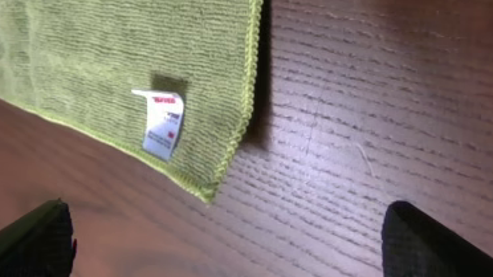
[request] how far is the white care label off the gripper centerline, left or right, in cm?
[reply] left 2.6
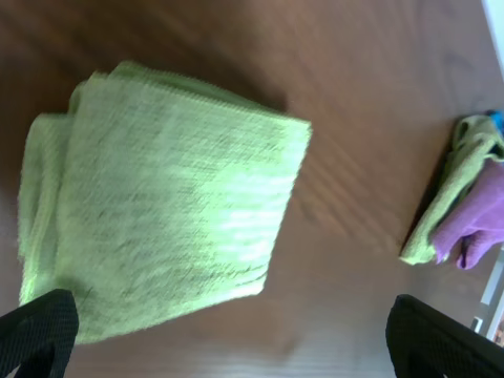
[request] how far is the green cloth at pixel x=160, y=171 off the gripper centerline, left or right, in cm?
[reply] left 3.0
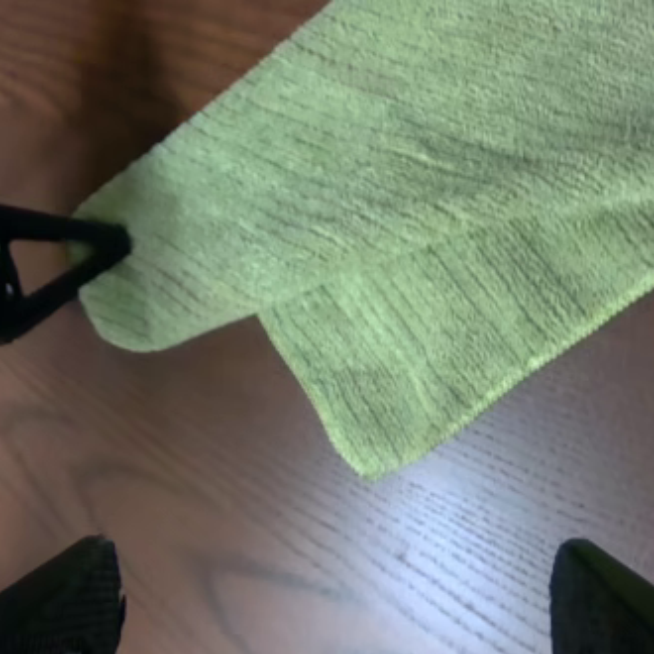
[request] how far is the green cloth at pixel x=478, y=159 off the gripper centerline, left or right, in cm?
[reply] right 5.7
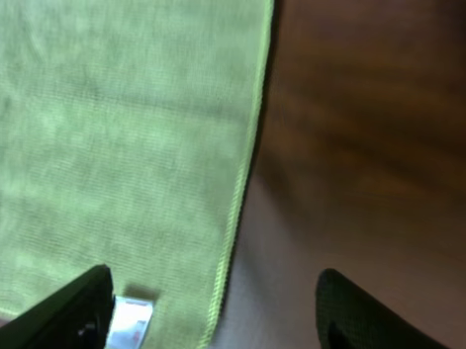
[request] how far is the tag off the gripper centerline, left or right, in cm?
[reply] left 4.6
